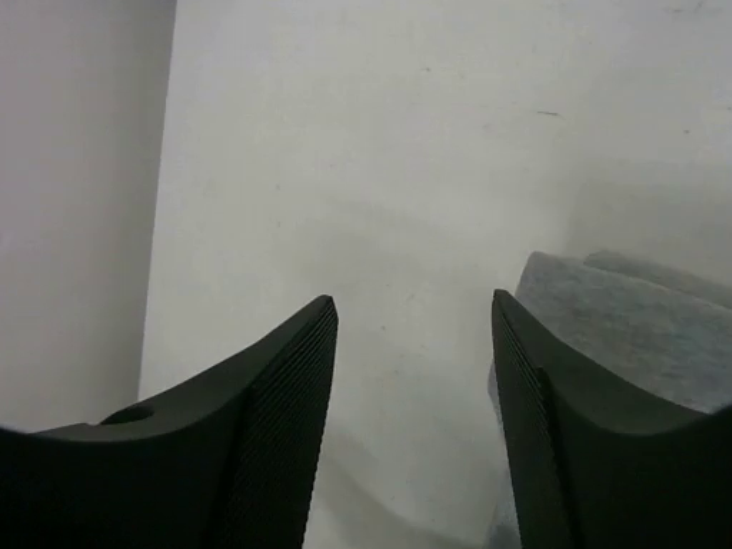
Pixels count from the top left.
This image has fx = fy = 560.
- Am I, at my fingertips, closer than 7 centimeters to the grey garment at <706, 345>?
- No
